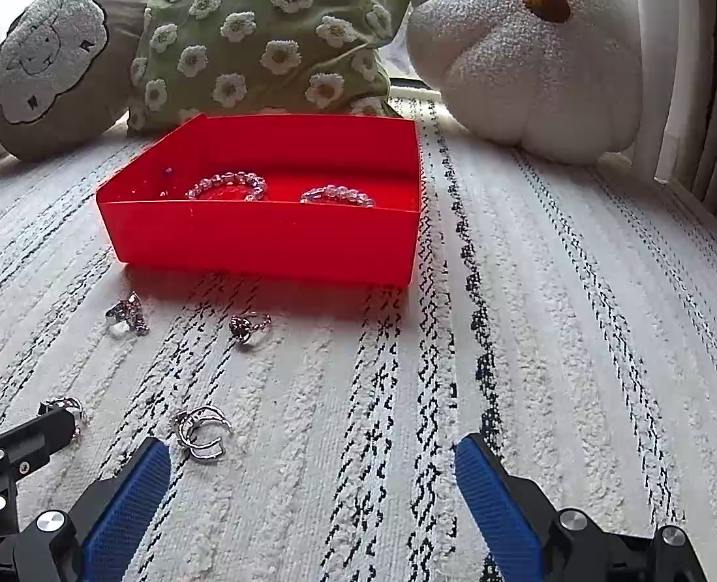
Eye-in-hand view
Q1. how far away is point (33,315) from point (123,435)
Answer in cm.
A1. The distance is about 13.7 cm.

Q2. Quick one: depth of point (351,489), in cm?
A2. Roughly 14.2 cm from the viewpoint.

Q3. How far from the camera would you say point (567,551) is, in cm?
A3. Maybe 6.1 cm.

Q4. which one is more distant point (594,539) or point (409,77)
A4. Point (409,77) lies farther out.

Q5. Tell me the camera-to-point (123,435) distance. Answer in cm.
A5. It's 15.2 cm away.

